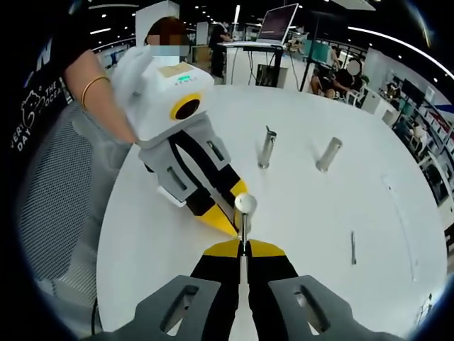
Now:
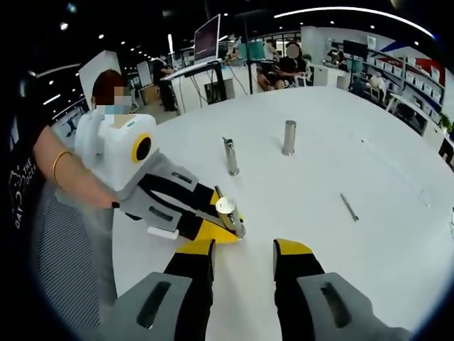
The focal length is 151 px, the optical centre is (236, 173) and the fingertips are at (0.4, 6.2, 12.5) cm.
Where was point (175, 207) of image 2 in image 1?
[194, 178]
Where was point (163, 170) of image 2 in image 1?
[200, 134]
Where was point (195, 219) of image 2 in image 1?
[208, 199]
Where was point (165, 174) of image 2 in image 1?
[200, 139]
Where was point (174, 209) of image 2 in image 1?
[192, 180]
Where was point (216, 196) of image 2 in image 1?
[239, 186]
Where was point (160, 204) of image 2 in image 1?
[180, 169]
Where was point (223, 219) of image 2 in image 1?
[236, 214]
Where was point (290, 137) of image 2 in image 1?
[330, 154]
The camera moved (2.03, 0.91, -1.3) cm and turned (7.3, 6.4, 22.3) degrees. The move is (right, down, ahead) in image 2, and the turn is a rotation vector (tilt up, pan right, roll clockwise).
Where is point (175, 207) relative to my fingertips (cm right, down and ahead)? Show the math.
Match in image 1: (194, 178)
Lens distortion: too large to triangulate
Depth ≈ 14.3 cm
Right of the camera ≈ -6.3 cm
Down from the camera ≈ 3.4 cm
From the fingertips = (right, down, depth) − fingertips = (-6.3, 3.4, 14.3) − (0.4, 6.2, 12.5) = (-6.7, -2.8, 1.8) cm
Is that point where the fingertips would close? no
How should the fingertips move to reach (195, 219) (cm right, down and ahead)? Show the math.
Match in image 1: (208, 199)
Lens distortion: too large to triangulate
Depth ≈ 14.3 cm
Right of the camera ≈ -4.2 cm
Down from the camera ≈ 4.6 cm
From the fingertips = (right, down, depth) − fingertips = (-4.2, 4.6, 14.3) − (0.4, 6.2, 12.5) = (-4.6, -1.6, 1.8) cm
Is that point where the fingertips would close? no
